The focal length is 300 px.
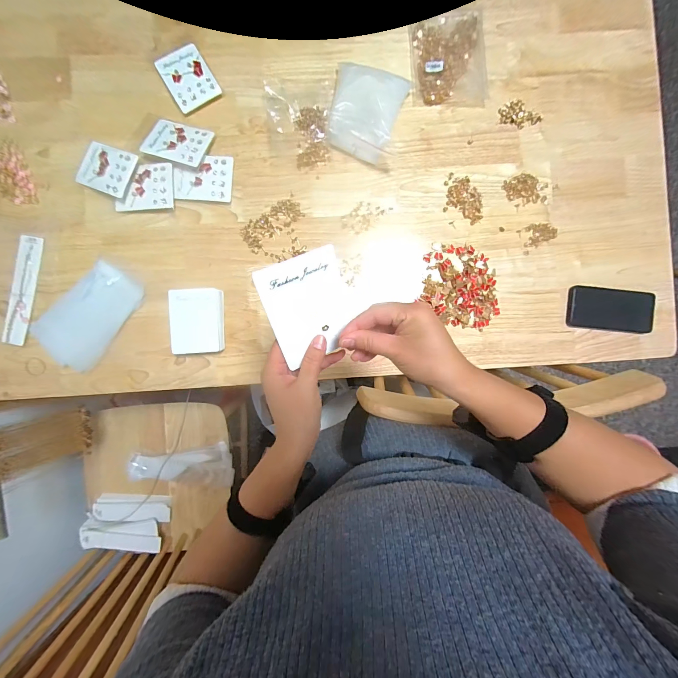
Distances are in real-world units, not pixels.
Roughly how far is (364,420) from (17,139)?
0.823 metres

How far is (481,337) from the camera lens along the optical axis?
1.837 ft

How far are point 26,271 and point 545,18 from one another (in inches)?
41.95

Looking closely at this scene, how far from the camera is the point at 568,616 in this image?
0.156m

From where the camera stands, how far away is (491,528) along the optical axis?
0.210m

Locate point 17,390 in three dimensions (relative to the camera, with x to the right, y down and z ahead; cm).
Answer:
(-59.9, 9.6, 56.3)

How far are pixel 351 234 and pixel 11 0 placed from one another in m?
0.846

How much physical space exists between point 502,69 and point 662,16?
1.597 meters

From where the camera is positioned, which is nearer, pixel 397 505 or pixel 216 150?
pixel 397 505

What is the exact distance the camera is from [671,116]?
1.296 metres

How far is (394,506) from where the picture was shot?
24.7 centimetres

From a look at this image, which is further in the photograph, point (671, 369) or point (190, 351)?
point (671, 369)

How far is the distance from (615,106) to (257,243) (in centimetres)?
72.0

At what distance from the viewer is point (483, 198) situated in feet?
1.826

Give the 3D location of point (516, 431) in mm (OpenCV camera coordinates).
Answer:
(164, 86, 280)

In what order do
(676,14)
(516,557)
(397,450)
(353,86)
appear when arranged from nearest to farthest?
(516,557)
(397,450)
(353,86)
(676,14)

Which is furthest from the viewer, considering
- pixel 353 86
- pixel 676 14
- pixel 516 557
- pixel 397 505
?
pixel 676 14

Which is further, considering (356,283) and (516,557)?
(356,283)

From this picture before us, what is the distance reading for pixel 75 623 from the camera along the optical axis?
2.096 ft

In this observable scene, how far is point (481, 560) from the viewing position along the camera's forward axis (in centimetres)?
19.3

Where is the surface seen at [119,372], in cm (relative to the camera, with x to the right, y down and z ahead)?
(-40.2, 6.1, 55.3)

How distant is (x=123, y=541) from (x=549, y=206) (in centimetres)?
126.3

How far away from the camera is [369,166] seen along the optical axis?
0.558 meters
